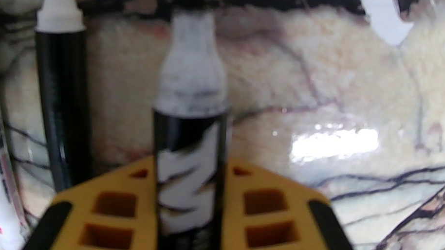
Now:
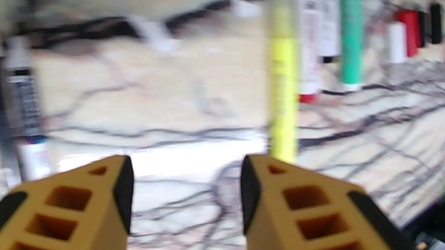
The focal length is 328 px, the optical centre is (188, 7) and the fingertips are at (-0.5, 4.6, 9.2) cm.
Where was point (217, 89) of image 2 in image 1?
[440, 109]
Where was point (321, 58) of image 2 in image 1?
out of view
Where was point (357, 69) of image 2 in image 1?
out of view
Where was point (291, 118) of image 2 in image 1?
out of view
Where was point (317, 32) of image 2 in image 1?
out of view
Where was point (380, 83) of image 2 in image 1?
out of view
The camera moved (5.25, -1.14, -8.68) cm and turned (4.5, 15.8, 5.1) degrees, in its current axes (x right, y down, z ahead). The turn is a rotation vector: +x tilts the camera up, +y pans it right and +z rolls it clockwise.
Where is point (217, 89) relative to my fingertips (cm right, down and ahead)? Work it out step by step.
In image 1: (440, 109)
Lens distortion: too large to triangulate
Depth ≈ 19.3 cm
Right of the camera ≈ 1.7 cm
Down from the camera ≈ 5.0 cm
From the fingertips = (right, down, depth) - fingertips = (1.7, 5.0, 19.3) - (-0.5, 4.6, 9.2) = (2.2, 0.4, 10.1) cm
Would closing now pinch that exact spot? no
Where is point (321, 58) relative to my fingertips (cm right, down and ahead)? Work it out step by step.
In image 1: out of view, so can't triangulate
Depth ≈ 19.4 cm
Right of the camera ≈ 8.5 cm
Down from the camera ≈ 3.3 cm
From the fingertips = (right, down, depth) - fingertips = (8.5, 3.3, 19.4) - (-0.5, 4.6, 9.2) = (9.0, -1.3, 10.2) cm
Would closing now pinch that exact spot? no
